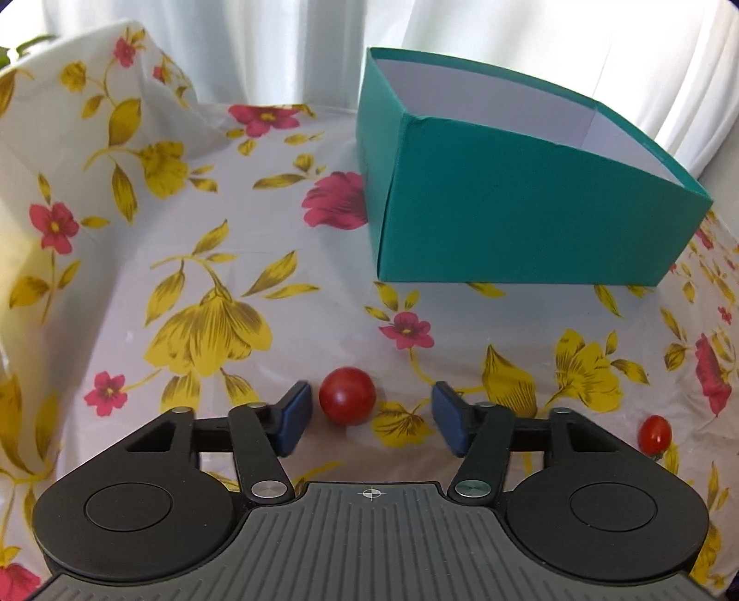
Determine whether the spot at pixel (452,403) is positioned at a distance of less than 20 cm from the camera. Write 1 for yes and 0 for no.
1
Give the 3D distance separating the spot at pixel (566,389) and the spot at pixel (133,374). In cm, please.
That's roughly 25.1 cm.
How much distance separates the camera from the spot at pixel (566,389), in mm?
Close to 178 mm.
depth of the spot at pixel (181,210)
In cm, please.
24.8 cm or so.
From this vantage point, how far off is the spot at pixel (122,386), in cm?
Depth: 15.3 cm.
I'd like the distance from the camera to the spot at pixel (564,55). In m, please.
0.330 m or so.
